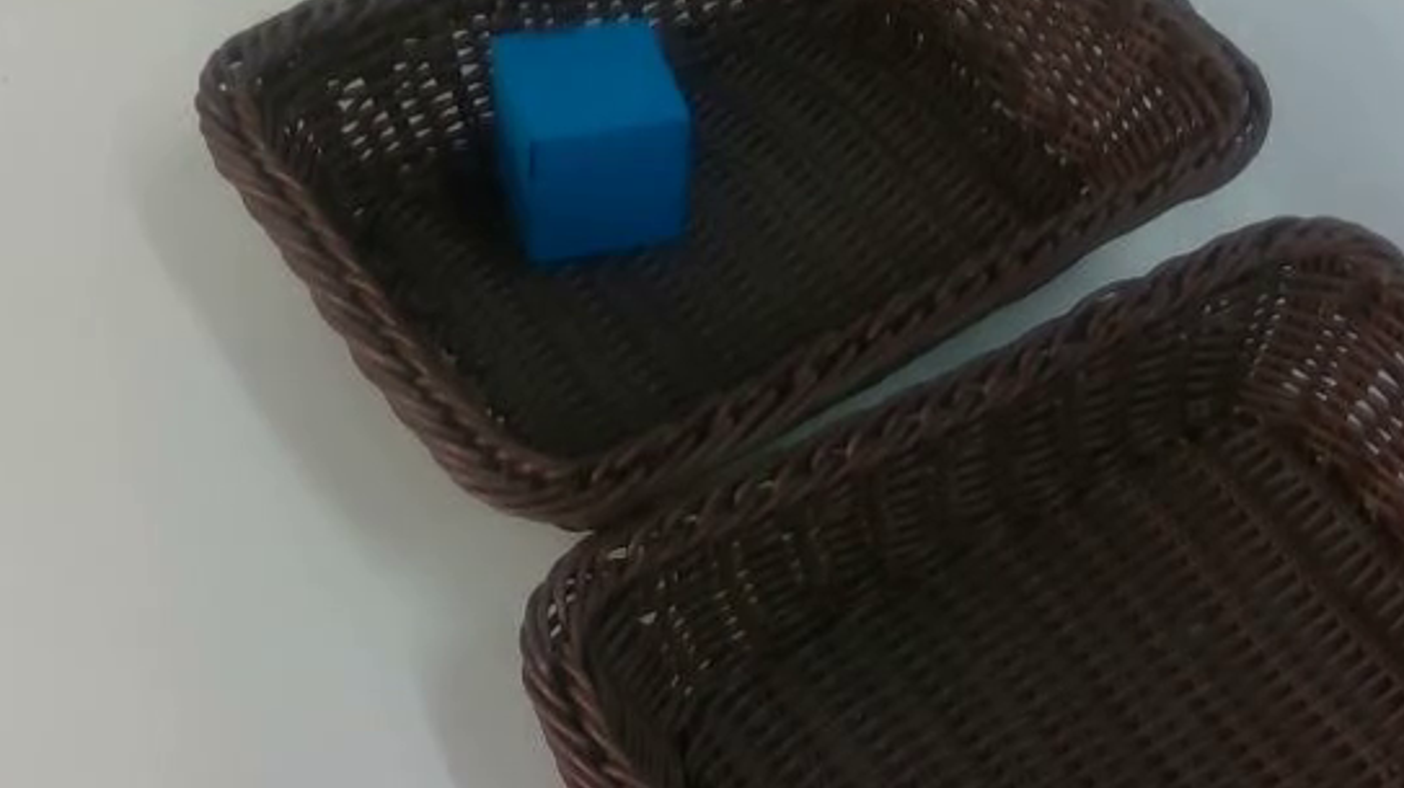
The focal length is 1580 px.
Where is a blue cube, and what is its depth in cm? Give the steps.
Position in the image: (588, 138)
Opposite edges: (580, 26), (609, 251)
Size in the image = √((609 - 580)² + (251 - 26)²) = 227 px
True size ≈ 6.8 cm
Distance = focal length × true size / size in the image = 1580 × 6.8 / 227 = 47.3 cm
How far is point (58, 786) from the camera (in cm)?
41.9
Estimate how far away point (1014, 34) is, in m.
0.549
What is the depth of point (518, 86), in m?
0.469
